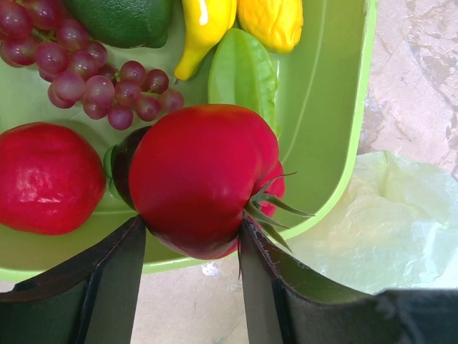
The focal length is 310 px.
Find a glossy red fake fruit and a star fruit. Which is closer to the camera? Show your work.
Glossy red fake fruit: at (201, 175), depth: about 12.2 cm
Star fruit: at (242, 75), depth: about 21.6 cm
Comparison: 12.2 < 21.6
Answer: glossy red fake fruit
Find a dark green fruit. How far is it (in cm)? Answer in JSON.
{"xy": [119, 18], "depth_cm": 17.7}
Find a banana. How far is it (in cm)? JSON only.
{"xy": [205, 29], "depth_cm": 19.5}
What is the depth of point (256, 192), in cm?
14.0
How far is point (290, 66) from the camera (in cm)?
25.8
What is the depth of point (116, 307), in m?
0.10
